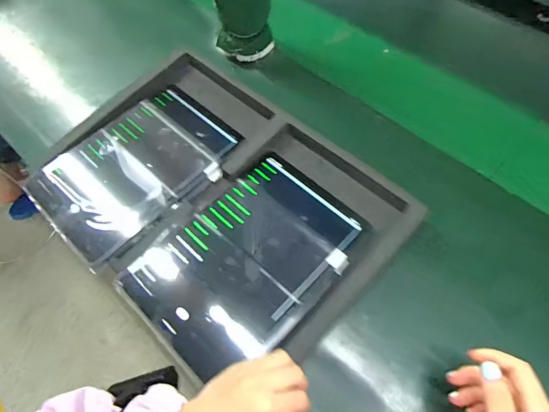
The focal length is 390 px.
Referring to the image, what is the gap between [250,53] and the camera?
578 millimetres

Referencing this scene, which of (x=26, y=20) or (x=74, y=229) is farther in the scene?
(x=26, y=20)

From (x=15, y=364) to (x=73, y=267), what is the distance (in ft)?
1.10

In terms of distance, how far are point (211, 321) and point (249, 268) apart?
0.07 meters

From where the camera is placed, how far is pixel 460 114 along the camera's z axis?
67.4cm

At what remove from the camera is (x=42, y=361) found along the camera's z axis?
1158 mm

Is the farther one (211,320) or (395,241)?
(395,241)

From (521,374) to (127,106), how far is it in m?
0.55

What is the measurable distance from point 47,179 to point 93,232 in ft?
0.33

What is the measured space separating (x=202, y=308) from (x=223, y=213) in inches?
4.67

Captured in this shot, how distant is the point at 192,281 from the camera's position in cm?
42.3

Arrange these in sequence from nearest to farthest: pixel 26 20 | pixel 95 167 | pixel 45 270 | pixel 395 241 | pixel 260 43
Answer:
pixel 395 241
pixel 95 167
pixel 260 43
pixel 26 20
pixel 45 270

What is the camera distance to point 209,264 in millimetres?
433

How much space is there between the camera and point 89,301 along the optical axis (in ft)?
4.08

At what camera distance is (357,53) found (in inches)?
24.71

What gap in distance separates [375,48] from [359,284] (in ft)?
1.29

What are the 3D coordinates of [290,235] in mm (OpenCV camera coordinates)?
(18, 34, 455)

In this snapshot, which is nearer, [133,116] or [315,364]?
[315,364]

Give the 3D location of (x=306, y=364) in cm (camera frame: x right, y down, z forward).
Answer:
(3.4, 16.8, 41.1)

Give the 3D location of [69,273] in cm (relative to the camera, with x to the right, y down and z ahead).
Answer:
(-72.4, 23.6, 132.1)

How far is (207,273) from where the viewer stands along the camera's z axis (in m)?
0.43

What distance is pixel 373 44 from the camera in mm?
621

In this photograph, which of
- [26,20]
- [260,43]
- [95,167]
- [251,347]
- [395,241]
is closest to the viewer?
[251,347]
